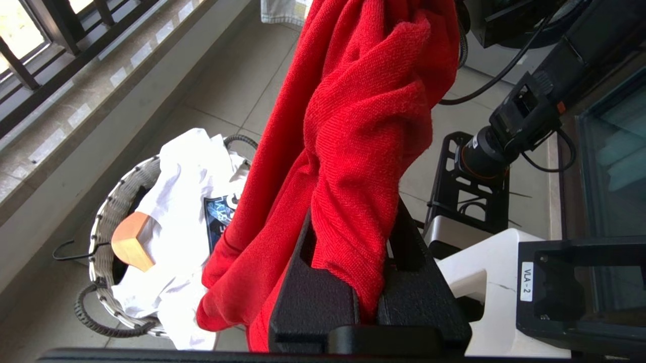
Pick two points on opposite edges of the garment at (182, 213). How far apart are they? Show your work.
Real span ≈ 39.6 cm
Endpoints: (161, 323), (199, 129)
Span in the image = √((199 − 161)² + (323 − 129)²) = 198 px
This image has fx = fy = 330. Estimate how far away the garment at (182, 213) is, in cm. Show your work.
Distance = focal length × real span ÷ span in the image = 330 × 39.6 ÷ 198 = 66.0 cm
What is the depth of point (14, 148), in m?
0.706
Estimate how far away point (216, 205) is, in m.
0.667
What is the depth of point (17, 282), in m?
0.783
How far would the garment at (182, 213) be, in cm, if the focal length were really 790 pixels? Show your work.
Distance = focal length × real span ÷ span in the image = 790 × 39.6 ÷ 198 = 158.0 cm
